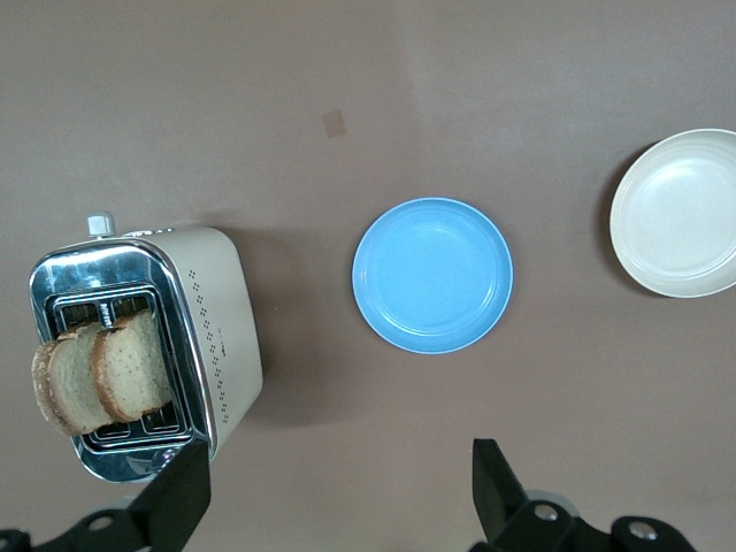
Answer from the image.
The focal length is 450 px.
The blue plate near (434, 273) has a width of 200 mm.
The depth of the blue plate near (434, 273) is 567 mm.
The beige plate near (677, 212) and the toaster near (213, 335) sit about 554 mm from each other.
